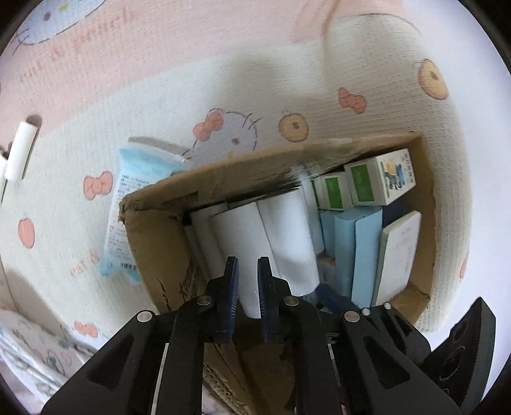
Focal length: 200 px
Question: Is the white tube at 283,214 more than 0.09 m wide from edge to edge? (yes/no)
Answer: No

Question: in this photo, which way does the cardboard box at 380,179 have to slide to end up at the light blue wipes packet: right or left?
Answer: left

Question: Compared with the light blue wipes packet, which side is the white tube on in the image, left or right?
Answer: right

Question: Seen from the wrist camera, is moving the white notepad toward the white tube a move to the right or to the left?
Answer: left

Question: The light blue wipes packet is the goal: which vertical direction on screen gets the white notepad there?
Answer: up

